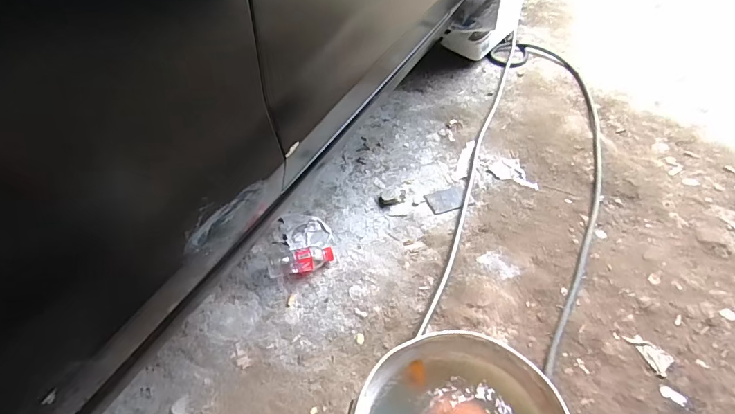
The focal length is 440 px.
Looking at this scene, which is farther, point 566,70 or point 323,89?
point 566,70

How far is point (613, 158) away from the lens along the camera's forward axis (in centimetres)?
119.0

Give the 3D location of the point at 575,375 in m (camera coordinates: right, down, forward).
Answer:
(0.379, 0.307, 0.807)

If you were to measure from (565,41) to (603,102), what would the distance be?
436mm

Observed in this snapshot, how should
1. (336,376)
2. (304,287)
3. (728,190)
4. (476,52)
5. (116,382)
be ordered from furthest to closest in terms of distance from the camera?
(476,52) → (728,190) → (304,287) → (336,376) → (116,382)

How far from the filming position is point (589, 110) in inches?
53.19

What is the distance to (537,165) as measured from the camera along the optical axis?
46.76 inches

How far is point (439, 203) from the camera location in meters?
1.086

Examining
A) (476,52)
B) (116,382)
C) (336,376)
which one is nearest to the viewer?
(116,382)

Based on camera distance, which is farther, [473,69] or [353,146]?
[473,69]

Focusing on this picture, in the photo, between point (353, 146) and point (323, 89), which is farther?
point (353, 146)

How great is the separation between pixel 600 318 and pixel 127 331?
832 mm

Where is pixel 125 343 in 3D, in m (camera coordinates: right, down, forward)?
(-0.282, 0.160, 0.516)

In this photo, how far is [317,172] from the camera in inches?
45.19

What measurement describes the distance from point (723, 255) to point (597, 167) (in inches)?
13.16

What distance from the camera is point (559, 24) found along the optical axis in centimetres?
176.4

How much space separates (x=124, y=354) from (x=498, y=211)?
32.60 inches

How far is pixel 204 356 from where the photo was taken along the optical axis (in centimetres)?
82.7

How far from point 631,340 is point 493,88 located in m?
0.866

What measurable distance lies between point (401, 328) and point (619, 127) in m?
0.943

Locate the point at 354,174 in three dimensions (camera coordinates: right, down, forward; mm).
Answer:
(-33, -84, 1151)

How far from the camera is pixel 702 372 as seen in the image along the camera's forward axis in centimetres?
80.2

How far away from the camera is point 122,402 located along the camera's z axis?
0.777m
